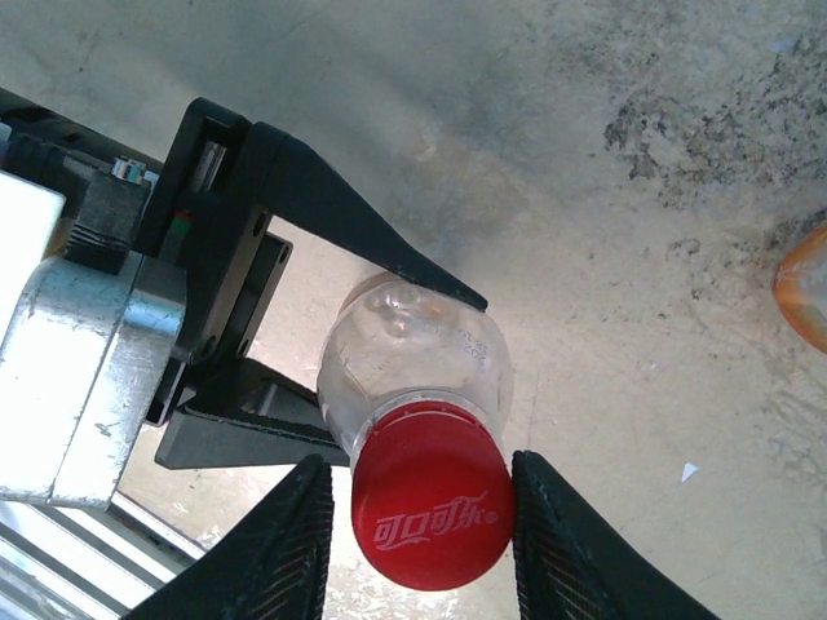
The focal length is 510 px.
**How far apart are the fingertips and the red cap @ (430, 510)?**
6 mm

